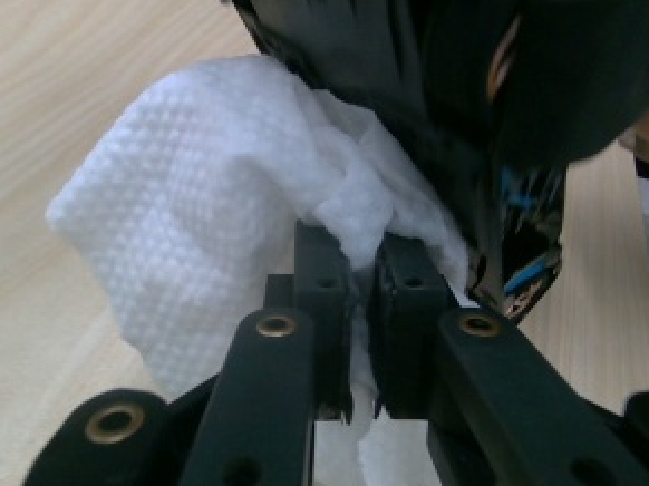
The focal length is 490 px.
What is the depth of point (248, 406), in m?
0.054
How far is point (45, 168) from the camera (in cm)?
20.0
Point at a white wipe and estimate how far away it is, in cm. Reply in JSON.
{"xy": [235, 154], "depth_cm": 8.9}
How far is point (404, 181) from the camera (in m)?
0.091
